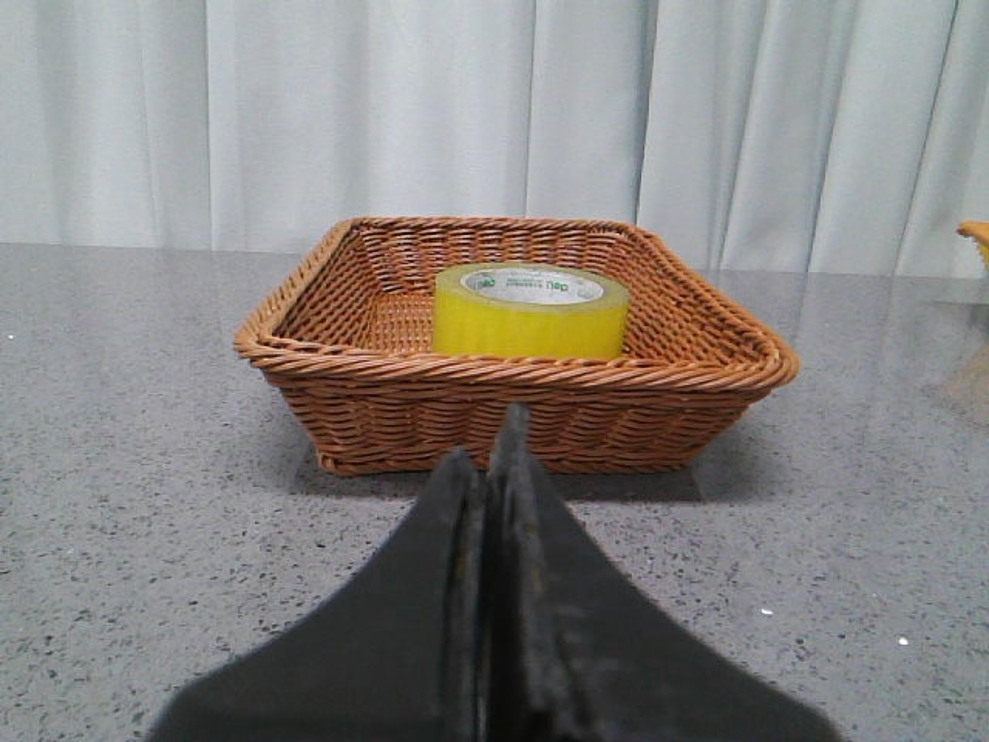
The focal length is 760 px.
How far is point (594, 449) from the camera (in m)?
0.34
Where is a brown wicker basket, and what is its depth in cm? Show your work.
Pixel: (629, 416)
Edges: (235, 347), (782, 341)
Size in pixels = √((782 − 235)² + (347 − 341)²) = 547 px
True size ≈ 23.9 cm
Distance from the camera = focal length × true size / size in pixels = 760 × 23.9 / 547 = 33.2 cm
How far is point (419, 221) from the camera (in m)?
0.61
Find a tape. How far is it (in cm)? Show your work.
Pixel: (510, 309)
Edges: (433, 308), (626, 311)
Size in pixels = √((626 − 433)² + (311 − 308)²) = 193 px
True size ≈ 10.5 cm
Distance from the camera = focal length × true size / size in pixels = 760 × 10.5 / 193 = 41.3 cm
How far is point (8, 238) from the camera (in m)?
0.77
